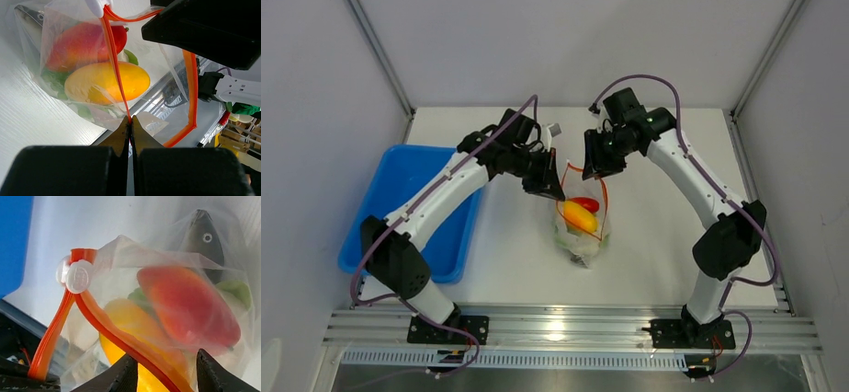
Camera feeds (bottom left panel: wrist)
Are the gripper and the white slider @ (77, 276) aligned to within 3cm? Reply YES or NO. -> NO
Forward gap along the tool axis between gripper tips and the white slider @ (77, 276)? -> 3.0cm
